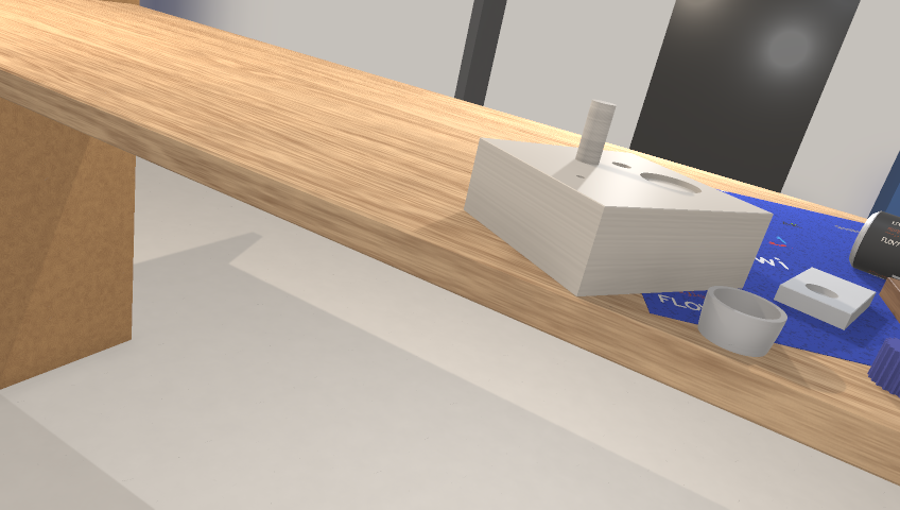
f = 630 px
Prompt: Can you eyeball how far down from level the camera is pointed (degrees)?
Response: ~21 degrees

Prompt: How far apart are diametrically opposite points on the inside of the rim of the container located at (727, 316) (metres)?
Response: ~0.036m

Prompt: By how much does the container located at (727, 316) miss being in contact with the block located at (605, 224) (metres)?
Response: ~0.035m

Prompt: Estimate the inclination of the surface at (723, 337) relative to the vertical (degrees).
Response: ~7 degrees

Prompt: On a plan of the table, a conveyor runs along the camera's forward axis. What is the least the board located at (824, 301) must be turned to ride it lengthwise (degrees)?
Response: ~39 degrees

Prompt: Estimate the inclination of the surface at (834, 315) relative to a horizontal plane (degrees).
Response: ~89 degrees

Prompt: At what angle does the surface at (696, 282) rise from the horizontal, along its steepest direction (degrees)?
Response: ~90 degrees

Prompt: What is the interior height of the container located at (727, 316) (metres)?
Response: ~0.017m

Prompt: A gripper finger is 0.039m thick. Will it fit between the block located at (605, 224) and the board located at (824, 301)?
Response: nope

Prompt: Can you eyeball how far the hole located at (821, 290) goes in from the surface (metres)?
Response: ~0.005m

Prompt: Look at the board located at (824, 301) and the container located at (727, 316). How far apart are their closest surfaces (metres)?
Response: ~0.079m

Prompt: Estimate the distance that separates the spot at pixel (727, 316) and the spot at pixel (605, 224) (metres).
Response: ~0.081m

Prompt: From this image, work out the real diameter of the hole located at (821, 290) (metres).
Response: ~0.022m

